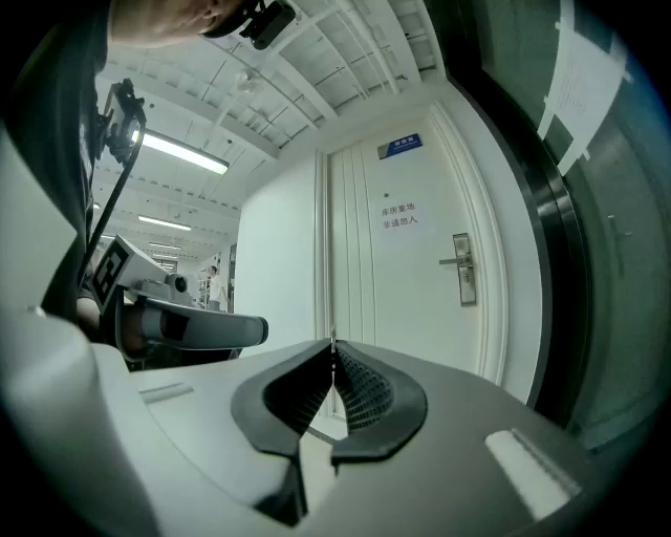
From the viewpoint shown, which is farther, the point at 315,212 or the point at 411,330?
the point at 315,212

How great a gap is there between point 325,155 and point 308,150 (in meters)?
0.316

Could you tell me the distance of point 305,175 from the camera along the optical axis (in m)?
1.326

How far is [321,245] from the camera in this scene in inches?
42.29

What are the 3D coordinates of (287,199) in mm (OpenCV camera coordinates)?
(-460, -611, 1423)

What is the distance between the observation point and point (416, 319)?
0.691 meters

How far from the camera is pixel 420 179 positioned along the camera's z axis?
2.514 feet

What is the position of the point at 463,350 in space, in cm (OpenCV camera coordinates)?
(56.5, 38.6, 53.3)

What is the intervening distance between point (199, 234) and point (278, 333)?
3467 mm

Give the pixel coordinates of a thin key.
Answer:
[332,342]

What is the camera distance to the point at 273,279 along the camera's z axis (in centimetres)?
136.6

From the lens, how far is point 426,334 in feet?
2.138

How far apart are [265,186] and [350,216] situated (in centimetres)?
143.5

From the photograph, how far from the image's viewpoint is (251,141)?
1518 mm

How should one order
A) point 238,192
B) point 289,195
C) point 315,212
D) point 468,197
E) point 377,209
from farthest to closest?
point 238,192
point 289,195
point 315,212
point 377,209
point 468,197

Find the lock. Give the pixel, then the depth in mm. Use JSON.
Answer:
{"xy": [462, 271], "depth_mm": 595}

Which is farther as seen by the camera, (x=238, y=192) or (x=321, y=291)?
(x=238, y=192)

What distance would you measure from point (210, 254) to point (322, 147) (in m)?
3.880

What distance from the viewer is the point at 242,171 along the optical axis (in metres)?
2.111
